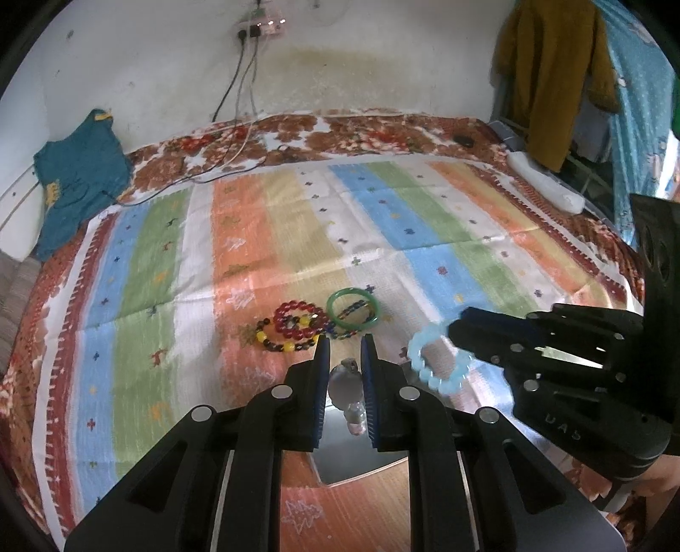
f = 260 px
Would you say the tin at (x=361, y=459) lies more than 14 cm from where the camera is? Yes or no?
Yes.
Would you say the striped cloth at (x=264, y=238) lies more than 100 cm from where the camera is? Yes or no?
No.
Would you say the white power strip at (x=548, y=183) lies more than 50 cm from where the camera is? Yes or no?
Yes.
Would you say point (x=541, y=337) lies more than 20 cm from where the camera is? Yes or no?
No.
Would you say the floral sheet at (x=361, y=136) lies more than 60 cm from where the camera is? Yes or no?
Yes.
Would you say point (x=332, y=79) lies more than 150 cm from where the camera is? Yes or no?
No.
